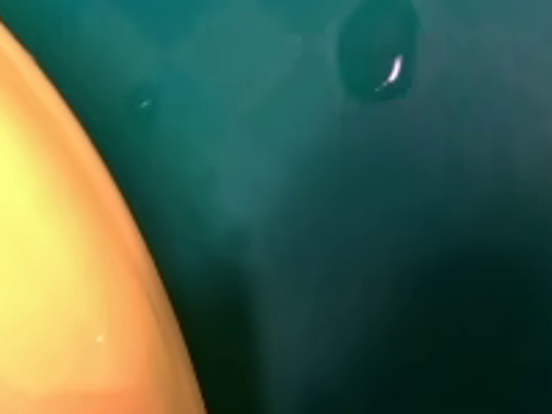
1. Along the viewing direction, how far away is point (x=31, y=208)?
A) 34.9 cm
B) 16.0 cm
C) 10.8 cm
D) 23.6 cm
C
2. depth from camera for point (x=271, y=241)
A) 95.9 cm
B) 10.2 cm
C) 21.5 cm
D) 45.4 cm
B
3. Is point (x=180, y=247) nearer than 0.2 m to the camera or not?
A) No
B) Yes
B
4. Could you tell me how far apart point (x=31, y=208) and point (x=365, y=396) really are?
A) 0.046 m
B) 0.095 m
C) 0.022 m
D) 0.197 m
A
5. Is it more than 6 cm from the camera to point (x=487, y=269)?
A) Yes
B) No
A
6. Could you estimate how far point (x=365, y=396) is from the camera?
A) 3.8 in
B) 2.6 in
A
